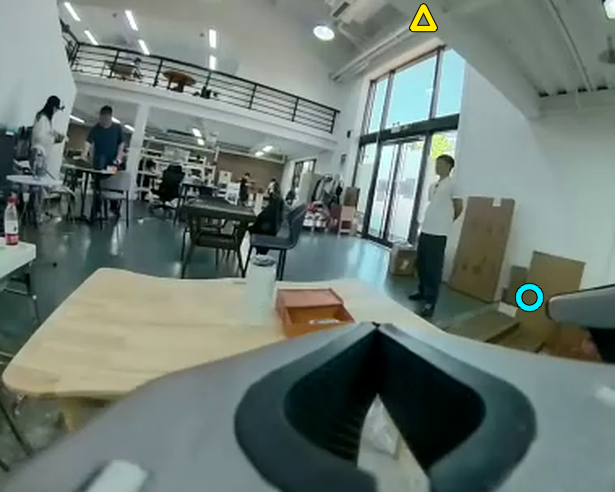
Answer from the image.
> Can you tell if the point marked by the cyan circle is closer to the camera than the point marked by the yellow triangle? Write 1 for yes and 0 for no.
0
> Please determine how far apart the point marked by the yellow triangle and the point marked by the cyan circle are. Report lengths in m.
Around 2.90 metres.
